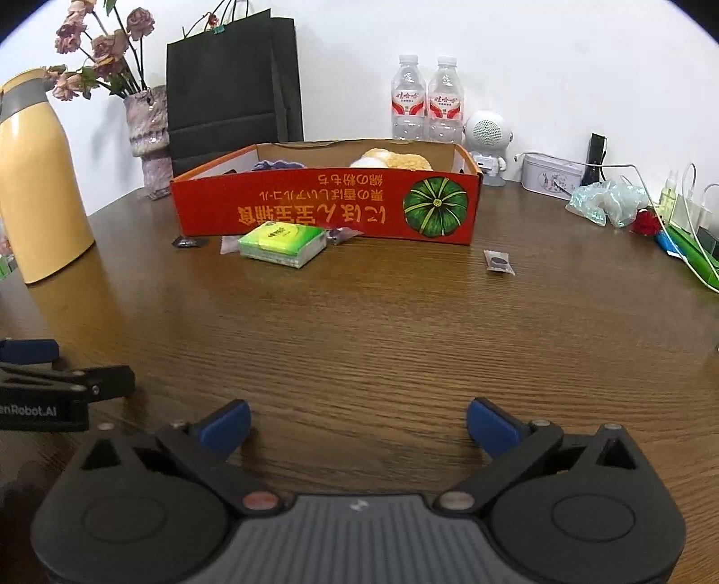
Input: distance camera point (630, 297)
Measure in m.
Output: about 0.231 meters
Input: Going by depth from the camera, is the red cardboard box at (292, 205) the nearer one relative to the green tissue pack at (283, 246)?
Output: no
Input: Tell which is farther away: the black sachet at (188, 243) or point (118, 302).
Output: the black sachet at (188, 243)
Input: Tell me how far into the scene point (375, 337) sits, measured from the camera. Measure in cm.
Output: about 19.8 centimeters
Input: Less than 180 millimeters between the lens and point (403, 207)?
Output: no
